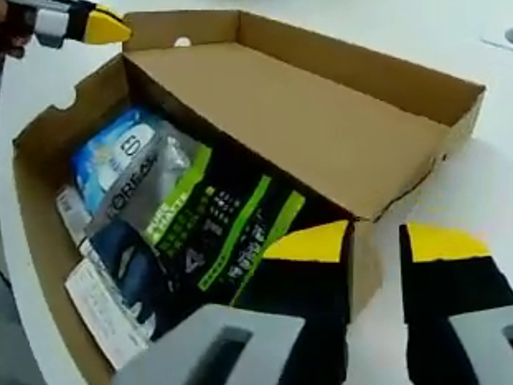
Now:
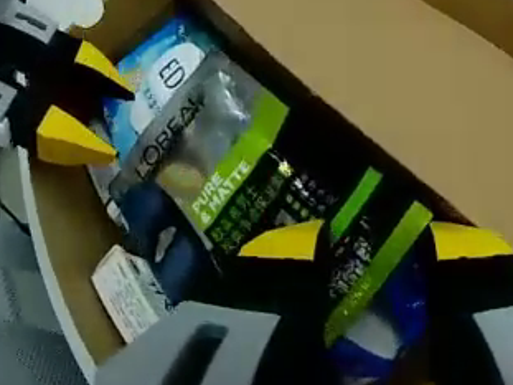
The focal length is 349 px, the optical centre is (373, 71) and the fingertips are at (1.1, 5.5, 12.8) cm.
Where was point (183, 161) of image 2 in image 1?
[142, 200]
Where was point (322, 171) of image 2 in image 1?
[234, 187]
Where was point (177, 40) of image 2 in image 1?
[134, 123]
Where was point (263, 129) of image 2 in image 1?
[197, 169]
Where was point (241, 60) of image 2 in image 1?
[183, 126]
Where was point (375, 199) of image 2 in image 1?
[267, 195]
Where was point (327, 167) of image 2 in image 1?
[237, 184]
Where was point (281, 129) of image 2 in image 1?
[207, 164]
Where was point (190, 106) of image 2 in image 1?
[147, 163]
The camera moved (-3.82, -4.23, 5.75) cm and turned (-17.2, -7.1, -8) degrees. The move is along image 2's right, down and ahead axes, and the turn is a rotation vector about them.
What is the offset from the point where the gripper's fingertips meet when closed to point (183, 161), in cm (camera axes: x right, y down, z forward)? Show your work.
Match in image 1: (142, 200)
Lens distortion: too large to triangulate
Estimated depth ≈ 16.0 cm
Right of the camera ≈ -10.0 cm
Down from the camera ≈ 4.7 cm
Offset = (right, down, depth) - fingertips = (-10.0, 4.7, 16.0) - (1.1, 5.5, 12.8) = (-11.1, -0.8, 3.2) cm
Between the fingers? no
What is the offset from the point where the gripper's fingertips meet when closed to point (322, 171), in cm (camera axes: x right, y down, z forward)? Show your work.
Match in image 1: (234, 187)
Lens distortion: large, but it mostly cancels out here
Corrected for the turn = (234, 187) rotated by (17.2, 7.1, 8) degrees = (280, 60)
Parallax in y = 60 - 171 = -111 px
Pixels from centre = 60 - 71 = -11 px
Depth = (focal length · move down - pixels from centre · move ahead) / parallax = (349 · (-4.23) - (-11) · 5.75) / (-111) = (-1476.27 - (-63.25)) / (-111) = -1413.02 / (-111) = 12.7 cm
Right of the camera ≈ -2.0 cm
Down from the camera ≈ 3.8 cm
Offset = (right, down, depth) - fingertips = (-2.0, 3.8, 12.7) - (1.1, 5.5, 12.8) = (-3.1, -1.7, -0.1) cm
Between the fingers? maybe
